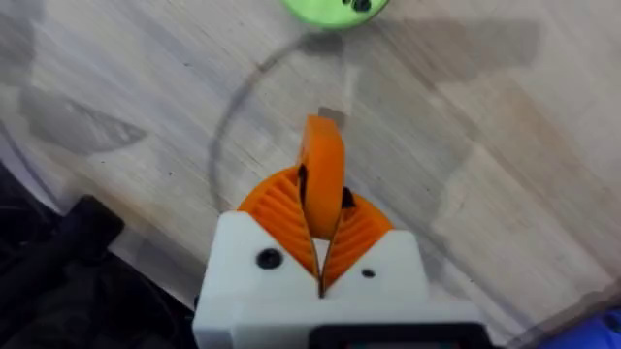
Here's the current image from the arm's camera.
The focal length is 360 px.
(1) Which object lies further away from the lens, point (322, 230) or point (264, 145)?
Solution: point (264, 145)
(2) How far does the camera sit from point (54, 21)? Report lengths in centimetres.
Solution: 27.0
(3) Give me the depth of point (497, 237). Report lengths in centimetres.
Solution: 31.0
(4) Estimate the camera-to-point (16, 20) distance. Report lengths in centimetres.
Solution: 27.2
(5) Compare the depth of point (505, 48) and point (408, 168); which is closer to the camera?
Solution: point (505, 48)
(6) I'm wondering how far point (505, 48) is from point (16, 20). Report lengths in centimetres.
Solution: 36.6
